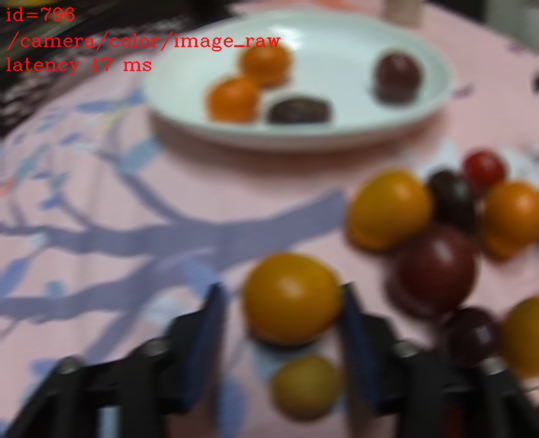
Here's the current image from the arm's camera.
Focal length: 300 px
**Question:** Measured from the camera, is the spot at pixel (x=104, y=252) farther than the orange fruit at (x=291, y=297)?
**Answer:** Yes.

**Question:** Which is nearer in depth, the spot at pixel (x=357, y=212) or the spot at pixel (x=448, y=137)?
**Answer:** The spot at pixel (x=357, y=212).

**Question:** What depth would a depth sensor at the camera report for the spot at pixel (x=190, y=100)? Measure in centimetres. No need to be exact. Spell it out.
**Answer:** Twenty-three centimetres.

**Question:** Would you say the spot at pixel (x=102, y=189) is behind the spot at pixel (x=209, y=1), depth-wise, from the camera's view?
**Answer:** No.

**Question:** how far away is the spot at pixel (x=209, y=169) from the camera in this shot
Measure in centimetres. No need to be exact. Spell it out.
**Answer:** Eighteen centimetres.

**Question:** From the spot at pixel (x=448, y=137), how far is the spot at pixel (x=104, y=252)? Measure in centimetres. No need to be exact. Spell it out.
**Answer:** Twenty-four centimetres.

